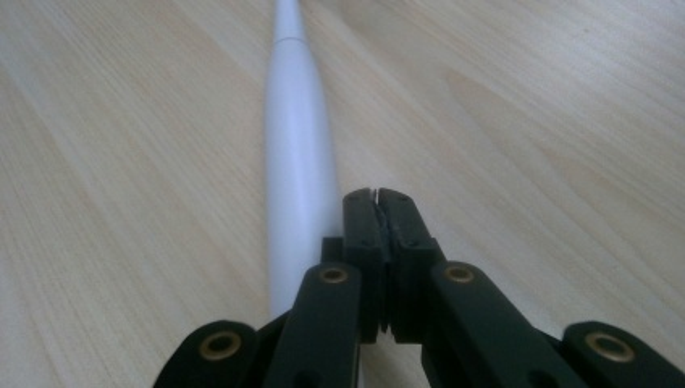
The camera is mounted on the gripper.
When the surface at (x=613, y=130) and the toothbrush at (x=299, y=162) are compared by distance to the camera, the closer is the toothbrush at (x=299, y=162).
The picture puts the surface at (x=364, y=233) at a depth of 8.1cm.
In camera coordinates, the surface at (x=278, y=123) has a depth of 13.4cm.
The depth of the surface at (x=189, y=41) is 16.5cm.
